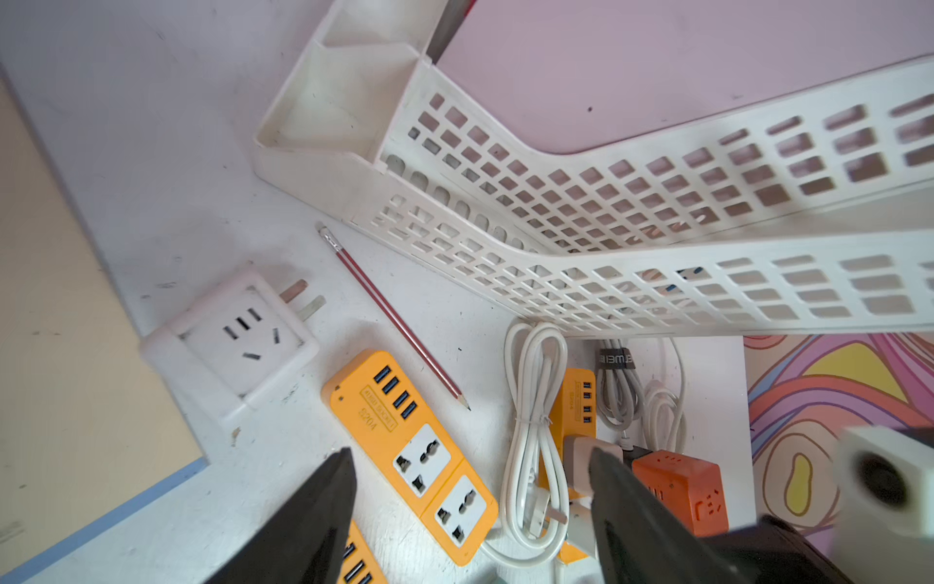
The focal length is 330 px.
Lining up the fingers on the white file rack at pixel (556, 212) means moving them 8.1 cm to the right and 1.0 cm up.
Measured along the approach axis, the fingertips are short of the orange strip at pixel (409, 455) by 9.1 cm.
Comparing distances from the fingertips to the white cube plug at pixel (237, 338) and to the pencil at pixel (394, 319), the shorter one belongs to the white cube plug.
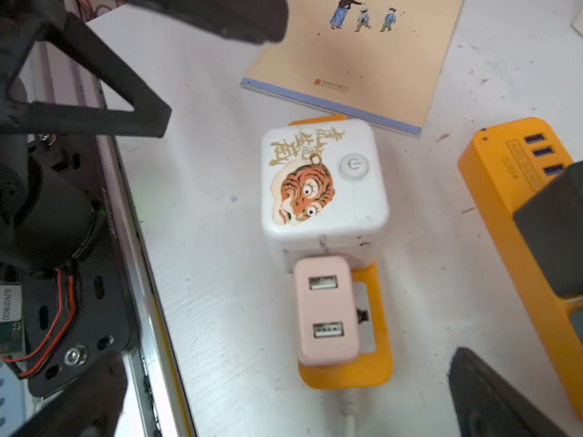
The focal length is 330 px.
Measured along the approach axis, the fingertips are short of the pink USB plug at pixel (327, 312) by 3.9 cm.
